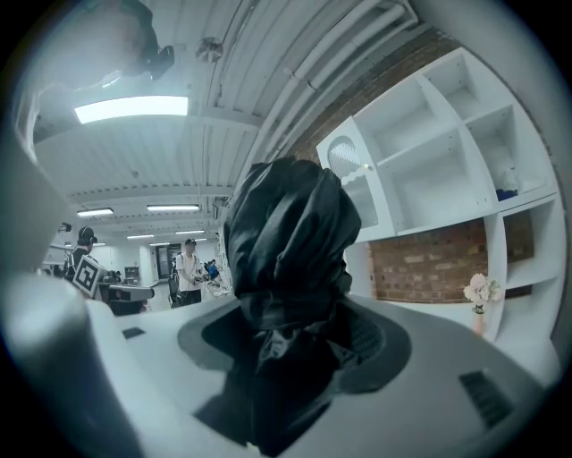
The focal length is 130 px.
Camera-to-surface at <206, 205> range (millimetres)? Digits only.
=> 3267
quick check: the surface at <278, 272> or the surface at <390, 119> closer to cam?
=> surface at <278, 272>
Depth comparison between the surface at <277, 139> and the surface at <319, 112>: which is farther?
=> surface at <277, 139>
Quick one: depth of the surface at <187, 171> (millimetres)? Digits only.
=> 2067
